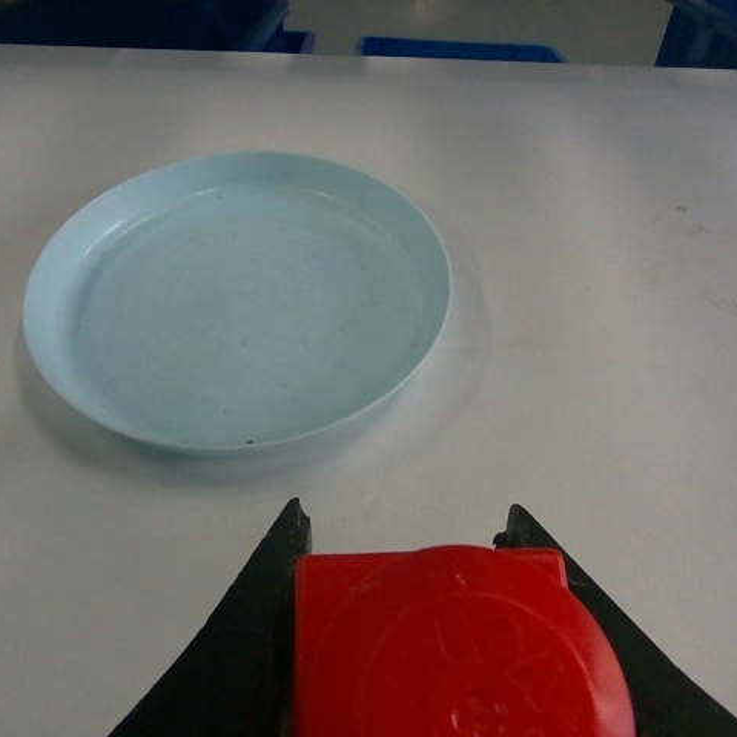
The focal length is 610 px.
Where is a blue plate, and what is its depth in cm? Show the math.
Position in the image: (235, 300)
Opposite edges: (24, 336), (447, 266)
Apparent span = √((447 - 24)² + (336 - 266)²) = 429 px
Physical span ≈ 18.2 cm
Distance = focal length · physical span / apparent span = 610 · 18.2 / 429 = 25.9 cm
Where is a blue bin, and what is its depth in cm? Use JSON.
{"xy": [713, 34], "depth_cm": 70.2}
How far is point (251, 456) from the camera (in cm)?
23.6
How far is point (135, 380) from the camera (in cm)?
25.5
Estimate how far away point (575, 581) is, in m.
0.075
